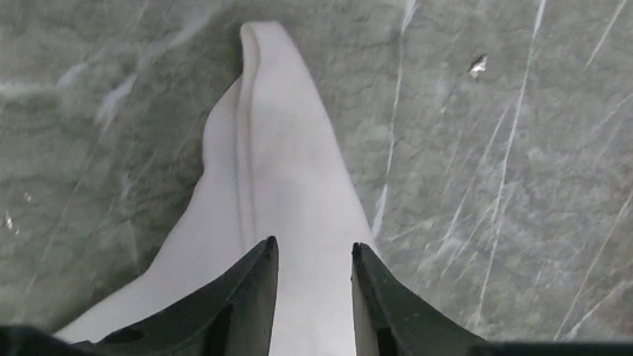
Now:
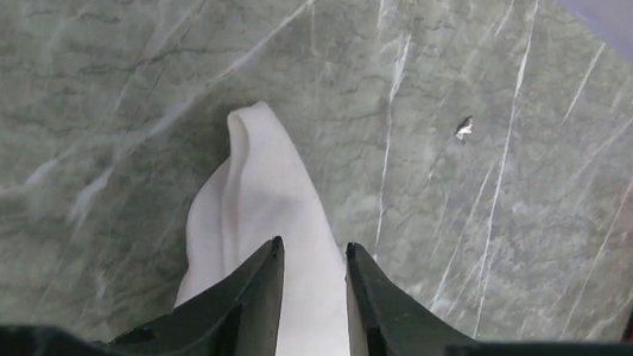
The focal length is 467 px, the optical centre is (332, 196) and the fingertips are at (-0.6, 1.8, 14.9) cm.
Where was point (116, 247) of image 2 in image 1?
[140, 151]
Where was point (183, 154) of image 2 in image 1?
[201, 68]
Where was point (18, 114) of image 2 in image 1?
[52, 17]
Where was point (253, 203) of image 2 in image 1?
[265, 119]
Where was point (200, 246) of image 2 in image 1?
[215, 158]
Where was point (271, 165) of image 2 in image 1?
[283, 86]
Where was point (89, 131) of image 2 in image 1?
[115, 38]
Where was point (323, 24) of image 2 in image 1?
out of view
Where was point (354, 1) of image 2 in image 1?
out of view
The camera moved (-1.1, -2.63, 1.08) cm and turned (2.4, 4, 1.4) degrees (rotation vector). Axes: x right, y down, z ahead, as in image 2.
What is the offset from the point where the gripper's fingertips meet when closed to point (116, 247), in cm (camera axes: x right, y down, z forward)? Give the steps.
Match in image 1: (140, 151)
Lens distortion: small
With the camera's turn undone = (140, 151) rotated by (-2.4, -4, -1.4) degrees = (100, 175)
Parallax in y = 175 - 247 = -72 px
Pixels from centre = 175 - 196 = -21 px
Depth = (focal length * move down - pixels from centre * move ahead) / parallax = (467 * (-2.63) - (-21) * 1.08) / (-72) = (-1228.21 - (-22.68)) / (-72) = -1205.53 / (-72) = 16.7 cm
Right of the camera = (x - centre x) * depth / focal length = (116 - 332) * 16.7 / 467 = -7.7 cm
Down from the camera = (y - centre y) * depth / focal length = (247 - 196) * 16.7 / 467 = 1.8 cm
Offset = (right, down, depth) - fingertips = (-7.7, 1.8, 16.7) - (-0.6, 1.8, 14.9) = (-7.1, 0.0, 1.8) cm
Would closing now pinch that exact spot? no
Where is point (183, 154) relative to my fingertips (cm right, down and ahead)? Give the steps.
Match in image 1: (201, 68)
Lens distortion: small
With the camera's turn undone = (201, 68) rotated by (-2.4, -4, -1.4) degrees = (164, 90)
Parallax in y = 90 - 154 = -64 px
Pixels from centre = 90 - 196 = -106 px
Depth = (focal length * move down - pixels from centre * move ahead) / parallax = (467 * (-2.63) - (-106) * 1.08) / (-64) = (-1228.21 - (-114.48)) / (-64) = -1113.73 / (-64) = 17.4 cm
Right of the camera = (x - centre x) * depth / focal length = (183 - 332) * 17.4 / 467 = -5.6 cm
Down from the camera = (y - centre y) * depth / focal length = (154 - 196) * 17.4 / 467 = -1.6 cm
Offset = (right, down, depth) - fingertips = (-5.6, -1.6, 17.4) - (-0.6, 1.8, 14.9) = (-5.0, -3.4, 2.5) cm
Would closing now pinch that exact spot? no
